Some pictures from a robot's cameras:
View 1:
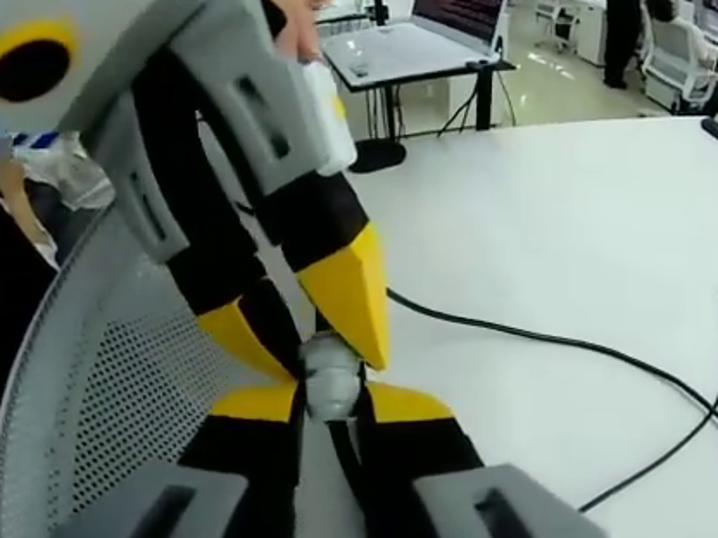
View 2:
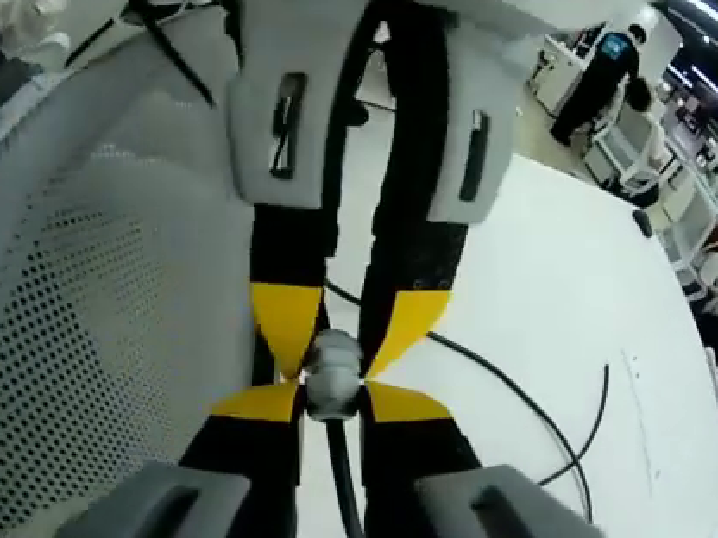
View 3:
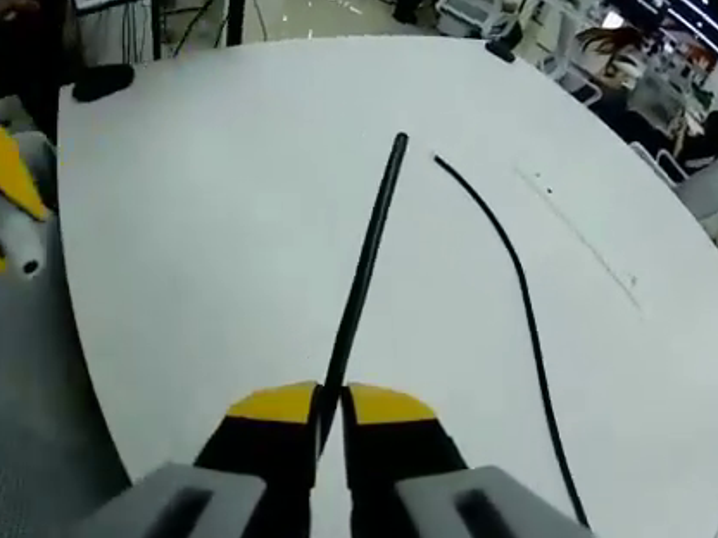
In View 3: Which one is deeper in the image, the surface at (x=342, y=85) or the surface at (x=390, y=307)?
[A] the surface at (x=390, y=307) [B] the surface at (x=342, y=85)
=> B
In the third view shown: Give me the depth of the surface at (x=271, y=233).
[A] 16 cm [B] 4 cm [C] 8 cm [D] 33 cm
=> D
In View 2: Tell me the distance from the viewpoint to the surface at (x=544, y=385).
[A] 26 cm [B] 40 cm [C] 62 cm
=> B
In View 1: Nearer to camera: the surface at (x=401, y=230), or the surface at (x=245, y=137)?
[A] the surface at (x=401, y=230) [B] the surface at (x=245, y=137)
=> B
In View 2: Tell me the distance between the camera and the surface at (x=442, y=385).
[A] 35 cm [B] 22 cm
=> A
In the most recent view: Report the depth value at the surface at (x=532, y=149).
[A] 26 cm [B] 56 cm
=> B
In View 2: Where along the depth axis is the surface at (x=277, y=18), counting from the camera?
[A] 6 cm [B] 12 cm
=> A
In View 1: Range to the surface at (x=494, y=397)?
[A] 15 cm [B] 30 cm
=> B
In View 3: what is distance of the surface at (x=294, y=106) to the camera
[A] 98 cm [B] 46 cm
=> B
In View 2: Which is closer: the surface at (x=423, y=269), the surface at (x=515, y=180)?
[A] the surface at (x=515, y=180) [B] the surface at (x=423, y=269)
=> B
